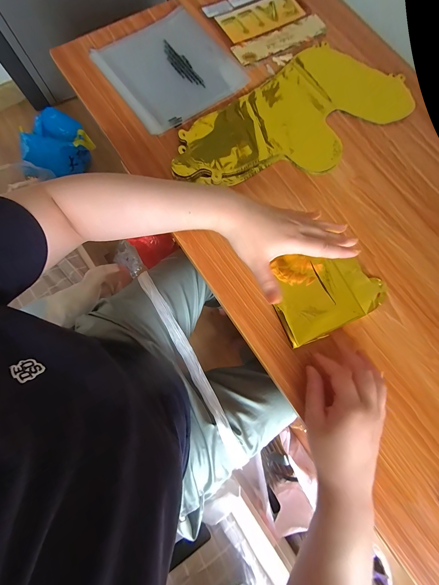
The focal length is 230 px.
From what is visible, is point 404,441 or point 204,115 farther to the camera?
point 204,115

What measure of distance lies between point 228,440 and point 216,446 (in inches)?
1.10

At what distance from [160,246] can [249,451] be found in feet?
1.743

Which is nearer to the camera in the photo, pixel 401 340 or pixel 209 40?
pixel 401 340

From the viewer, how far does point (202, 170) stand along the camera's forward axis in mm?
361

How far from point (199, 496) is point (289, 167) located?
0.645 meters

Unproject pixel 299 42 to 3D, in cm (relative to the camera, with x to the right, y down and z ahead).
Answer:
(14.8, -46.3, 42.5)

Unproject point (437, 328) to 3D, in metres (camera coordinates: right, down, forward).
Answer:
(0.309, 0.051, 0.327)

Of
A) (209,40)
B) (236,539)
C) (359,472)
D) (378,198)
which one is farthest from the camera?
(236,539)

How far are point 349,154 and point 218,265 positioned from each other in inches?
11.78

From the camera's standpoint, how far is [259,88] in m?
0.400

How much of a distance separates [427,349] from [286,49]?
564 mm

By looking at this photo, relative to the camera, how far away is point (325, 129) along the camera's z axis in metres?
0.391

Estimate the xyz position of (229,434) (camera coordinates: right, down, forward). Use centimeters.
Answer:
(2.1, 29.0, 47.1)

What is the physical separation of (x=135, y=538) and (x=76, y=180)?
14.70 inches

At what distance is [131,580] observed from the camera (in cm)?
17.2

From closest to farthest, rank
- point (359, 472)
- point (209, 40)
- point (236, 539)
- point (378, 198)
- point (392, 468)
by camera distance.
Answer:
point (359, 472), point (392, 468), point (378, 198), point (209, 40), point (236, 539)

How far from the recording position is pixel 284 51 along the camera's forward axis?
0.423 meters

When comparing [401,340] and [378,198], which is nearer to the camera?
[401,340]

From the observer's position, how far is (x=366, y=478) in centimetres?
23.0

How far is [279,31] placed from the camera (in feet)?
1.416

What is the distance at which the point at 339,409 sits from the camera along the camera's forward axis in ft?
0.812

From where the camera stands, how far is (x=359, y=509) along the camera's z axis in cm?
22.5
